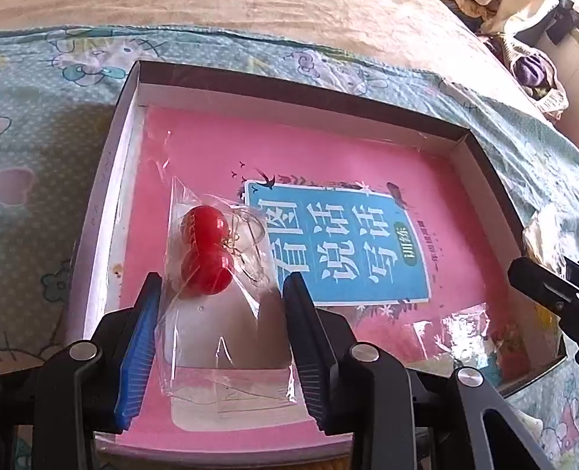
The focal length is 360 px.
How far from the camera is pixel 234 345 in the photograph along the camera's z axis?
10.6cm

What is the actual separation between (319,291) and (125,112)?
0.153 metres

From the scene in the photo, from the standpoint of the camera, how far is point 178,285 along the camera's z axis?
107mm

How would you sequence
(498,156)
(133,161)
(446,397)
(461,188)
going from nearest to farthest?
(446,397)
(133,161)
(461,188)
(498,156)

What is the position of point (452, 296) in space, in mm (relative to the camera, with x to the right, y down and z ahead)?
(116, 44, 235)

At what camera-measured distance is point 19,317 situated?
0.441ft

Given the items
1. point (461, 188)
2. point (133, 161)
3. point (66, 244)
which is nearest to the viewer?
point (66, 244)

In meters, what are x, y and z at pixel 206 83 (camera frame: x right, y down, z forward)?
(-0.055, -0.104, 0.229)

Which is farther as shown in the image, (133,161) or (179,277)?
(133,161)

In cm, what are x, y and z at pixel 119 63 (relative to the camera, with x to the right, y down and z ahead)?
(-13.3, -13.7, 24.3)

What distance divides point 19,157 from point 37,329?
0.351 ft

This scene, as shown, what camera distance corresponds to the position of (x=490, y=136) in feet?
1.335

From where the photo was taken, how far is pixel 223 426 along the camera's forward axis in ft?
0.476

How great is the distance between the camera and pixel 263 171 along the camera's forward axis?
0.235 meters

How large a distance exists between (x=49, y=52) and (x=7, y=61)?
38 millimetres

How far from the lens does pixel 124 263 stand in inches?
6.67

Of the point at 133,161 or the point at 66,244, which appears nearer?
the point at 66,244

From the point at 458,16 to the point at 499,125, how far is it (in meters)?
1.354

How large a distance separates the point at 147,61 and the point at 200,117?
5.5cm

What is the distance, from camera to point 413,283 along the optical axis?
22.7cm

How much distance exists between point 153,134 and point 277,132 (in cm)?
9.0

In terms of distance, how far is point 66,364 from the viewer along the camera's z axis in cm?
6.3

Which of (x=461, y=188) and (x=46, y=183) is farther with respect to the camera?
(x=461, y=188)
